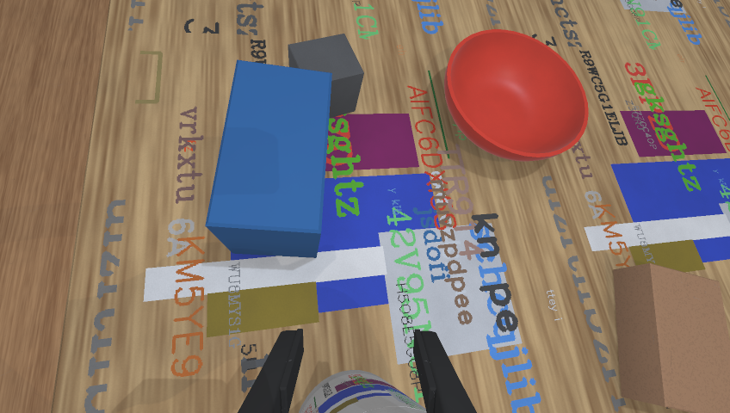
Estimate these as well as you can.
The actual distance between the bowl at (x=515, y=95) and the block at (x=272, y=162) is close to 230 mm.
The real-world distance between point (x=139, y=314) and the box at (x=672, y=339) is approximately 326 mm.
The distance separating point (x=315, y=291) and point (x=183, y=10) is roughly 245 mm.
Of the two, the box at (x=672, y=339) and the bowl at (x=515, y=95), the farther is the bowl.
